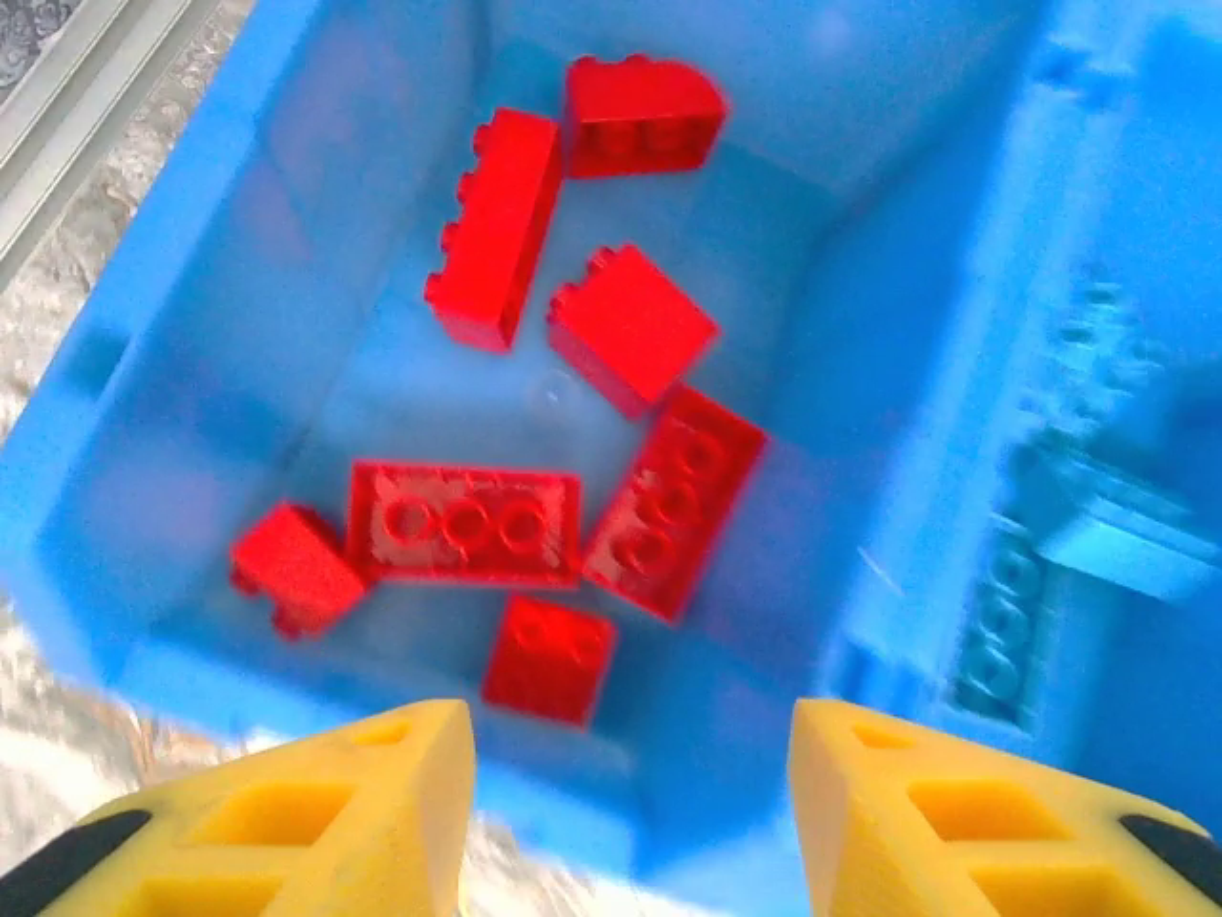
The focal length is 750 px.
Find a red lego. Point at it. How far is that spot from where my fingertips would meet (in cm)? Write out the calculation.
Where the fingertips would meet: pixel (630, 741), depth: about 9.3 cm
Red lego: pixel (493, 243), depth: about 21.5 cm
Forward = object depth - fingertip depth = 21.5 - 9.3 = 12.2 cm
Right of the fingertips: about -3.8 cm
Down from the fingertips: about -9.7 cm
Distance = sqrt(forward^2 + right^2 + down^2) = sqrt(12.2^2 + (-3.8)^2 + (-9.7)^2) = 16.0 cm
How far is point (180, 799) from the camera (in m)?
0.065
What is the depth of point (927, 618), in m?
0.139
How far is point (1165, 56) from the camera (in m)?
0.173
